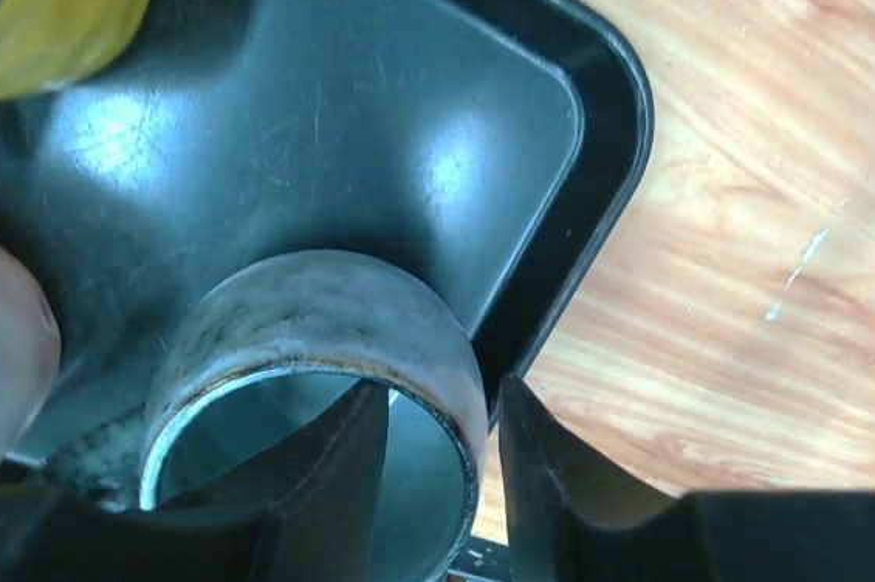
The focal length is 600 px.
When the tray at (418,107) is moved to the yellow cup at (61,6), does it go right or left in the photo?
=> left
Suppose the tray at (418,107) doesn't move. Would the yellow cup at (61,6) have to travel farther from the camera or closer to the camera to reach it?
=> farther
